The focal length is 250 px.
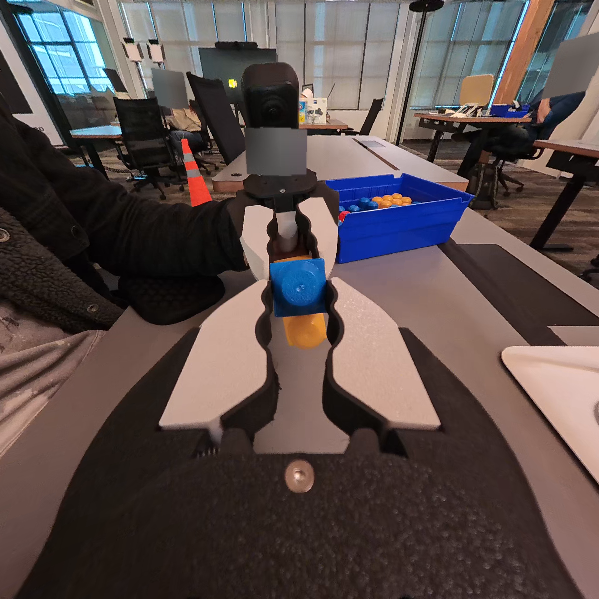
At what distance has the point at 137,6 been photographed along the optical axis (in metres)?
4.832

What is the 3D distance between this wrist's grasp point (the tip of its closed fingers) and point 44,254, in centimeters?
31.2

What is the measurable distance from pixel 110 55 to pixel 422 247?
751.7cm

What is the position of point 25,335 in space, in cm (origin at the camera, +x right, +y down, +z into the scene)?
(-30.6, 4.1, 28.0)

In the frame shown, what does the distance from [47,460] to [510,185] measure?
199.76 inches

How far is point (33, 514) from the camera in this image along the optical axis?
190mm

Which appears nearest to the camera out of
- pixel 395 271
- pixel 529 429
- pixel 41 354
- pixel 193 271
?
pixel 529 429

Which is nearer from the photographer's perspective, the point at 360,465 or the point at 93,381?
the point at 360,465

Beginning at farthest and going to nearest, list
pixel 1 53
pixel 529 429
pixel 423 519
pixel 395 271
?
pixel 1 53 > pixel 395 271 > pixel 529 429 > pixel 423 519

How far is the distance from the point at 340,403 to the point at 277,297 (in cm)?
7.4

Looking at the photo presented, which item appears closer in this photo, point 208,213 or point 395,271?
point 208,213

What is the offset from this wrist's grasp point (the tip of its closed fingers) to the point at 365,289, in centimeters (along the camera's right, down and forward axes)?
(10.9, -0.8, 27.4)

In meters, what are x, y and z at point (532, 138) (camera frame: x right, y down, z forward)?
(2.606, -1.797, 2.809)

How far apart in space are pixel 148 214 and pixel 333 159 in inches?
33.20

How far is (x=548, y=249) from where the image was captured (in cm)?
203.6

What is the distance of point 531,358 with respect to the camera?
302mm

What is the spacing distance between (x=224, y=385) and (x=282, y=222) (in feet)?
0.672

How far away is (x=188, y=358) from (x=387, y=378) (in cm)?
6.2

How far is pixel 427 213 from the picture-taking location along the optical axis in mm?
468

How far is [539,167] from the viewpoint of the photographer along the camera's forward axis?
167.89 inches

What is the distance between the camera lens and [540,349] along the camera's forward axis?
0.311 meters

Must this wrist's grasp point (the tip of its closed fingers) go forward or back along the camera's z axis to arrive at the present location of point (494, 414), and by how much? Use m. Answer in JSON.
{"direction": "forward", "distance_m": 0.107}

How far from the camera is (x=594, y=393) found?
0.867 ft

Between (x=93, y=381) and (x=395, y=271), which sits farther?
(x=395, y=271)

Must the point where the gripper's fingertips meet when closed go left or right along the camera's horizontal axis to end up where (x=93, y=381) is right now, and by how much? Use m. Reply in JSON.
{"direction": "left", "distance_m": 0.230}

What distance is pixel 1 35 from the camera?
1.728 feet

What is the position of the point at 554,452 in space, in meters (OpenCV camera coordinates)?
(0.228, 0.136, 0.224)
